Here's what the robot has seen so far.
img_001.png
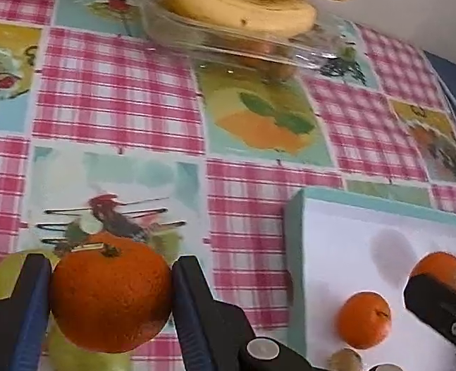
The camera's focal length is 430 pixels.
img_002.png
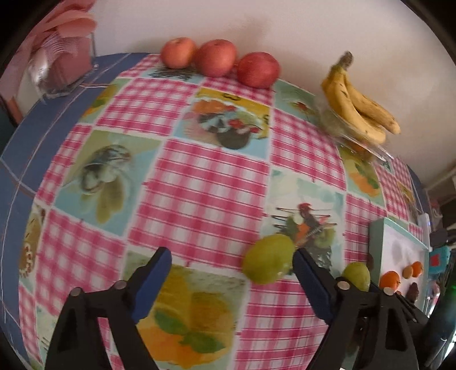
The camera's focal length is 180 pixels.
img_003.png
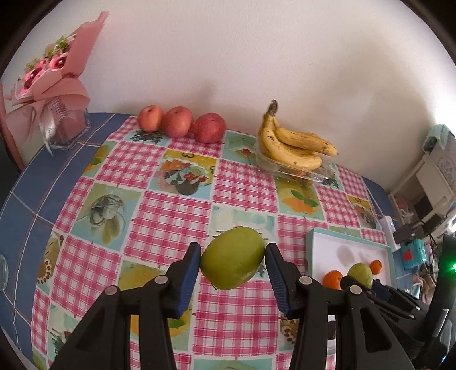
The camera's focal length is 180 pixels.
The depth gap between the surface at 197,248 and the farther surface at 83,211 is 12.4 cm.
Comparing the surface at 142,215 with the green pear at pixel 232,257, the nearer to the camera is the green pear at pixel 232,257.
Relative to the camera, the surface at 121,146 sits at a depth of 33.4 cm.
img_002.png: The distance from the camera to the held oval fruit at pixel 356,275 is 13.6 cm.
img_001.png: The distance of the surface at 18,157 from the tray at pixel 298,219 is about 19.1 cm.
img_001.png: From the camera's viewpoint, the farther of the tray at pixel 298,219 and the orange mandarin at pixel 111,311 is the tray.
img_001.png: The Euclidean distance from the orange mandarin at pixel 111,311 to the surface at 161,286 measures 1.5 cm.
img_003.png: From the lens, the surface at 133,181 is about 29.3 cm away.
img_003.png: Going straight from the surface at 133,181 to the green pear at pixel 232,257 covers 27.2 cm.
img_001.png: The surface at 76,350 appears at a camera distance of 18.7 cm.
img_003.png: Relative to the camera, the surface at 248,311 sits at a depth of 21.7 cm.
